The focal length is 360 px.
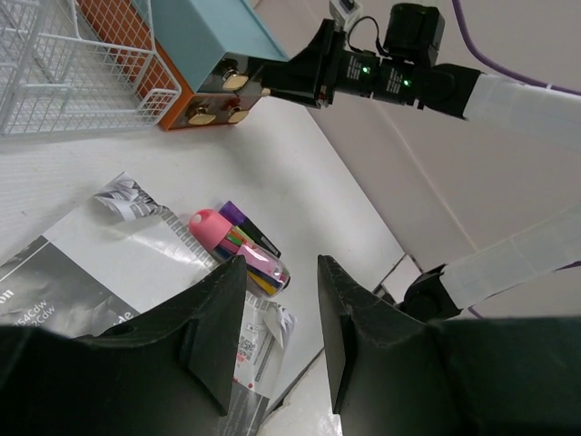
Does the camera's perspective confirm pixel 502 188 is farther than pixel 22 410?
Yes

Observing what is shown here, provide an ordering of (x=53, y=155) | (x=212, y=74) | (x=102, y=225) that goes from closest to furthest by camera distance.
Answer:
1. (x=102, y=225)
2. (x=53, y=155)
3. (x=212, y=74)

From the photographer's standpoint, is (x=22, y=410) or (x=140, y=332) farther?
(x=140, y=332)

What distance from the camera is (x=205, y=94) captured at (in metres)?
0.457

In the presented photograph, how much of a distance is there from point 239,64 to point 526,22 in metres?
0.564

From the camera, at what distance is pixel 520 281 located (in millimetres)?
440

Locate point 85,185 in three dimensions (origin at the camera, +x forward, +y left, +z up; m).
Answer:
(0.361, 0.212, 0.038)

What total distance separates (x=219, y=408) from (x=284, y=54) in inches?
20.66

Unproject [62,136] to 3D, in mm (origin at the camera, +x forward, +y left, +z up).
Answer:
(371, 244, 91)

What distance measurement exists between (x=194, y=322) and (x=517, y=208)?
0.800 m

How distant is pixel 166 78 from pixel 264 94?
15.7cm

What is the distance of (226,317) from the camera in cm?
10.9

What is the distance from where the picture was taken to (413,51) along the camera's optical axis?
449 millimetres

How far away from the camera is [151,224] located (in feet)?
1.149

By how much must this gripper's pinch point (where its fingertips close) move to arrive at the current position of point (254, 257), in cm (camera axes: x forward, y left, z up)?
(26.9, 3.9, -2.4)

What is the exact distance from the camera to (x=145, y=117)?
46.8 centimetres

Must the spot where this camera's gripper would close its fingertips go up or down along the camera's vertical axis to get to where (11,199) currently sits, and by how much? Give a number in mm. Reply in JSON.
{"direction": "up", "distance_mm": 37}

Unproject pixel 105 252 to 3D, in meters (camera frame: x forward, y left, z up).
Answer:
(0.320, 0.170, -0.026)

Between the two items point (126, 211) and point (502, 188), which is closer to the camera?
point (126, 211)

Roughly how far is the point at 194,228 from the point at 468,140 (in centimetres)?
60.8

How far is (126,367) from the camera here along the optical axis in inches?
1.88

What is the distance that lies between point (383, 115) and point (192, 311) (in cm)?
80.3

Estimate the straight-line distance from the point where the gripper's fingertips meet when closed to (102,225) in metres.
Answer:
0.242

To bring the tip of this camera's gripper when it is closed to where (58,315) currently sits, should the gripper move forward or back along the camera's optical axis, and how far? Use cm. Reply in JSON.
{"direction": "forward", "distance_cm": 12.6}

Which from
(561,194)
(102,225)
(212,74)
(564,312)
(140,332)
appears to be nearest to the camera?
(140,332)

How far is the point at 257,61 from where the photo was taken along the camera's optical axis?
0.469 meters

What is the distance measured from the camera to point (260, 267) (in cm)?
41.8
